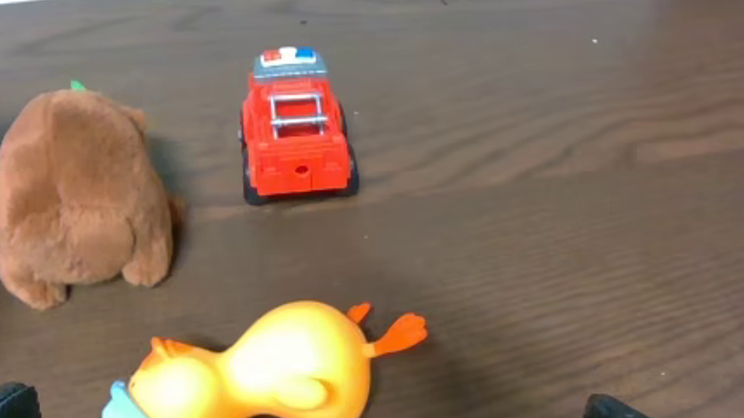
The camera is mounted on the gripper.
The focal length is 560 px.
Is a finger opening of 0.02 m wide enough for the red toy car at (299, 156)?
no
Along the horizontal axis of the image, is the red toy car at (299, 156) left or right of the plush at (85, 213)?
right
